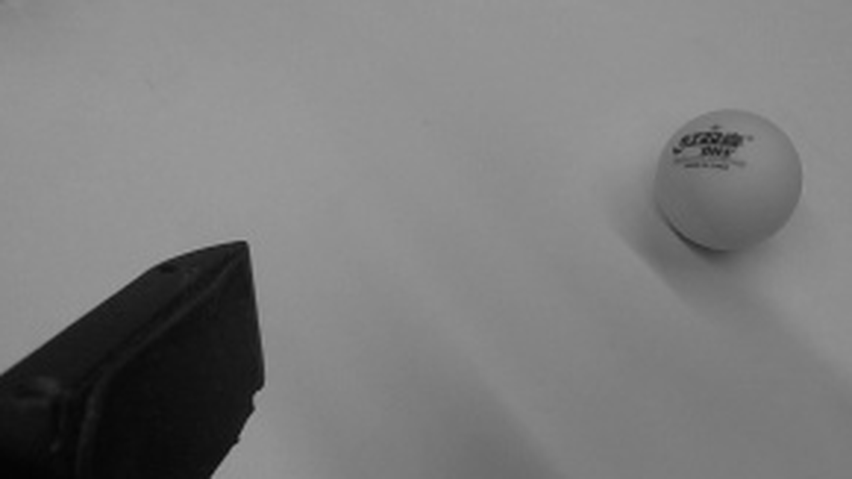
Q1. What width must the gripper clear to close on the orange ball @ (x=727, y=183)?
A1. Somewhere near 3.9 cm.

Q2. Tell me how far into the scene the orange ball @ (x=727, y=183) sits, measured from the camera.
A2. Maybe 16.3 cm.

